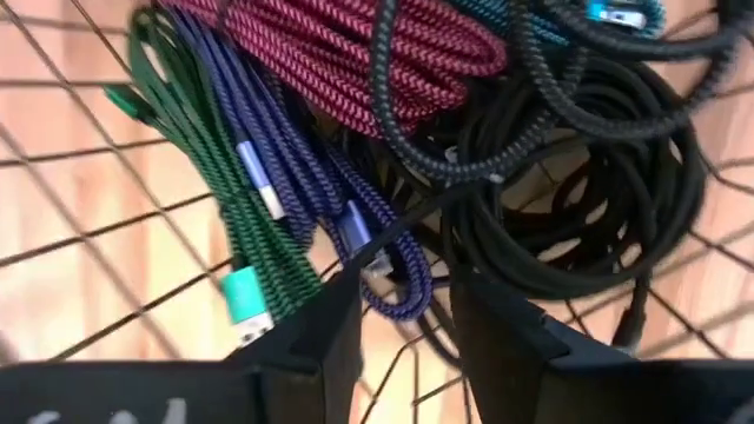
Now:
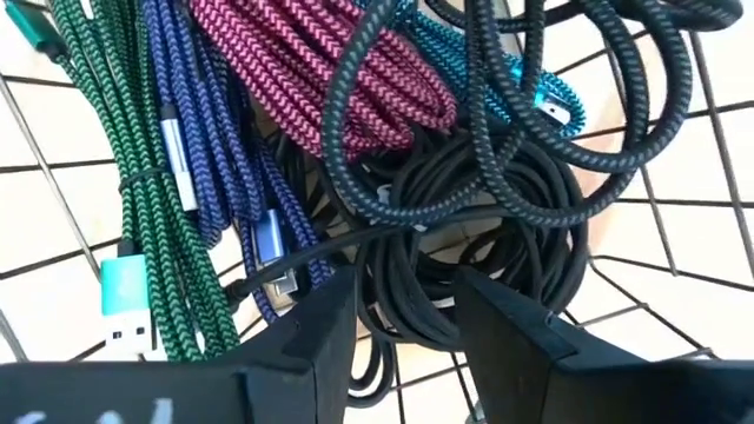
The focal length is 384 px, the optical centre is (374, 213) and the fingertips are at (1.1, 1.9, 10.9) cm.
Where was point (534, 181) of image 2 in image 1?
[615, 99]
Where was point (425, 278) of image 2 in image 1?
[517, 232]
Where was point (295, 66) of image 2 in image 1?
[337, 60]
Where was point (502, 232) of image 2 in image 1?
[593, 165]
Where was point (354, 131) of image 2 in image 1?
[407, 104]
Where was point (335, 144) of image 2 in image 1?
[389, 117]
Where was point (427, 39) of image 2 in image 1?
out of view
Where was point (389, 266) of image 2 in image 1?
[475, 227]
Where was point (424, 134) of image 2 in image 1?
[479, 86]
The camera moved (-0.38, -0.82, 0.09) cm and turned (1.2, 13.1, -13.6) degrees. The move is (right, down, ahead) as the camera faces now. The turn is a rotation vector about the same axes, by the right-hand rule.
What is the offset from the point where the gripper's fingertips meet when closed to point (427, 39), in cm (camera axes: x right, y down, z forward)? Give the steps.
In image 1: out of view, so can't triangulate
Estimated depth: about 13.0 cm
Right of the camera = (x - centre x) * depth / focal length = (427 - 374) * 13.0 / 384 = 1.8 cm
Down from the camera = (y - centre y) * depth / focal length = (39 - 213) * 13.0 / 384 = -5.9 cm
Offset = (right, down, depth) - fingertips = (1.8, -5.9, 13.0) - (1.1, 1.9, 10.9) = (0.7, -7.8, 2.1) cm
Is that point where the fingertips would close? no
